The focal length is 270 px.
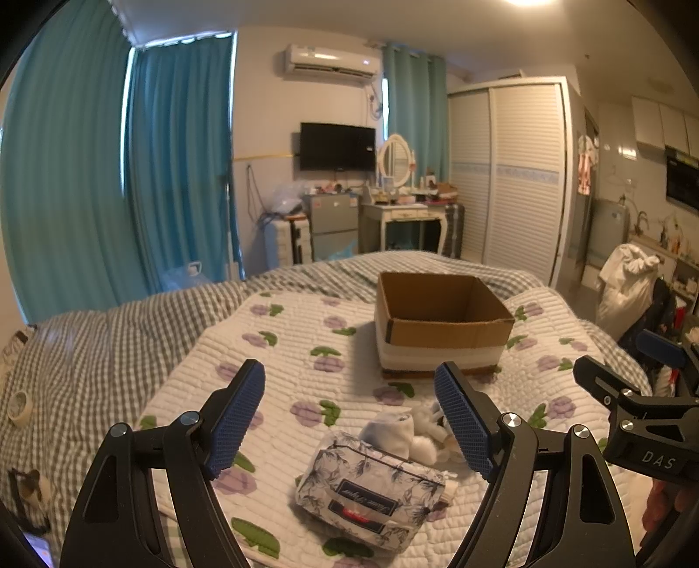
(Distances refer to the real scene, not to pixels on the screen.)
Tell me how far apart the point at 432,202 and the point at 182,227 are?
2199 millimetres

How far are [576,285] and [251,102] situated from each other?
12.352 ft

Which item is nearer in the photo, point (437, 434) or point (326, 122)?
point (437, 434)

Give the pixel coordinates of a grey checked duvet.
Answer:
[109, 349]

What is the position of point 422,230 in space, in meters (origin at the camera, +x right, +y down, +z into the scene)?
(0.802, -0.665, 2.714)

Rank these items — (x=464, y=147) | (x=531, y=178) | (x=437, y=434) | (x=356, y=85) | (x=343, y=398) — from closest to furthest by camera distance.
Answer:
(x=437, y=434) < (x=343, y=398) < (x=531, y=178) < (x=356, y=85) < (x=464, y=147)

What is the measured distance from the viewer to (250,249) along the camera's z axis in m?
2.174

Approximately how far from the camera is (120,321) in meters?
0.499

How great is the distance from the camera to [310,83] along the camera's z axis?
1.820 m

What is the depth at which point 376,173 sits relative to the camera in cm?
235.5

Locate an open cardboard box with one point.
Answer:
[441, 323]

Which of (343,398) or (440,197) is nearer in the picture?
(343,398)

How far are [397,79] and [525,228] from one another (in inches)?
75.44

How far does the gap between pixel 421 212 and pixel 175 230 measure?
2123mm

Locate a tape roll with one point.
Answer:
[20,406]

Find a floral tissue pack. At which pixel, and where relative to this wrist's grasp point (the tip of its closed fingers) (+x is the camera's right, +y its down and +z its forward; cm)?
(371, 489), offset (2.1, 12.5, 4.7)

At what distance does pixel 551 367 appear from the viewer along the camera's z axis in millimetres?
323

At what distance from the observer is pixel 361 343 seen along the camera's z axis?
496 millimetres

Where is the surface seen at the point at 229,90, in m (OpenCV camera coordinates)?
(-0.980, -1.698, 1.615)

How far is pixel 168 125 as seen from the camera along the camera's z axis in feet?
4.890

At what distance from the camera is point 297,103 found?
185.2 centimetres
